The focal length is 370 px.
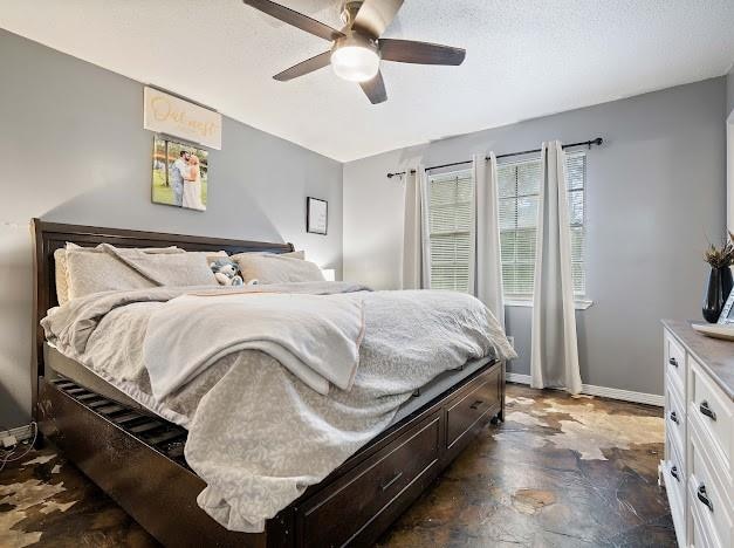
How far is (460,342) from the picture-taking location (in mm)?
1886

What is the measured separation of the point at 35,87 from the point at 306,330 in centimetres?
257

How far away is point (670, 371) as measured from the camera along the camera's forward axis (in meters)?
1.59

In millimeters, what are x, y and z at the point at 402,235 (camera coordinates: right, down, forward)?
(393, -425, 4180)

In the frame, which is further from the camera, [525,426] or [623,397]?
[623,397]

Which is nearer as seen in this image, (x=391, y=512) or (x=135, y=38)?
(x=391, y=512)

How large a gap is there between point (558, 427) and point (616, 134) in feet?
7.68

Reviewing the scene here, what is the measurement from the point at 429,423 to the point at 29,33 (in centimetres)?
309

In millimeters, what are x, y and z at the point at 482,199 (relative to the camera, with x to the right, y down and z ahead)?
(1104, -708, 3562)

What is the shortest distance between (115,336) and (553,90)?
3.23 metres

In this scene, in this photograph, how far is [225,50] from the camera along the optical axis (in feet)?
7.73

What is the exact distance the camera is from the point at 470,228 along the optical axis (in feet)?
12.1

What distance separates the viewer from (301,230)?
410 centimetres

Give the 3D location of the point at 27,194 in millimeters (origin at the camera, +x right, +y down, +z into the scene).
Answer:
(-2034, -474, 2240)

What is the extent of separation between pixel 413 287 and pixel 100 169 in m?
2.82

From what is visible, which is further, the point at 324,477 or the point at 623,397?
the point at 623,397

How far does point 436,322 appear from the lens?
5.83 feet

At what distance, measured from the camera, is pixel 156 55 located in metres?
2.41

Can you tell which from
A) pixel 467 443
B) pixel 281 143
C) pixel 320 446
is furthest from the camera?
pixel 281 143

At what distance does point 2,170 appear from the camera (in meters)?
2.15

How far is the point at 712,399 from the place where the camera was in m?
0.92

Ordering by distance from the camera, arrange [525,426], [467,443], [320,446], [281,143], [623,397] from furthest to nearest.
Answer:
[281,143]
[623,397]
[525,426]
[467,443]
[320,446]

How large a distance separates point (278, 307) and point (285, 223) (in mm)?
2898
